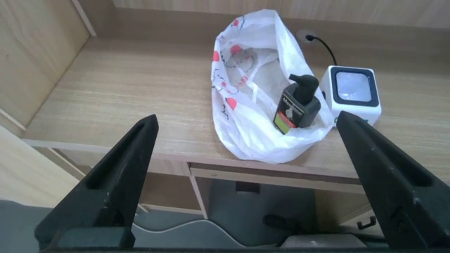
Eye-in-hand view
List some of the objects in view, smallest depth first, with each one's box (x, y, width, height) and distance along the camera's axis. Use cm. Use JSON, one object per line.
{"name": "black pump bottle", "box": [274, 74, 47, 60], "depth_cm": 37.6}
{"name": "white cube device", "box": [319, 65, 63, 61], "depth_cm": 44.4}
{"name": "white plastic bag", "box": [211, 10, 122, 153], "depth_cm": 56.3}

